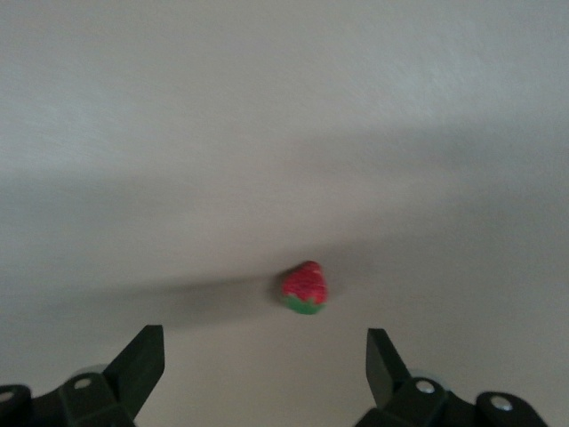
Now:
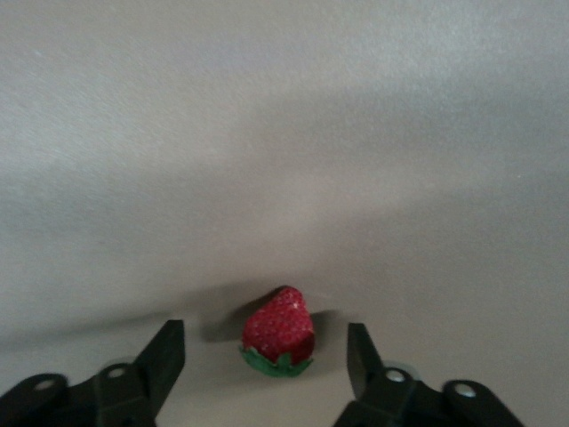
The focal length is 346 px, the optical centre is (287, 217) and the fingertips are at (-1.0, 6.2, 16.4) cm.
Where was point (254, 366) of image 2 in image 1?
[284, 305]
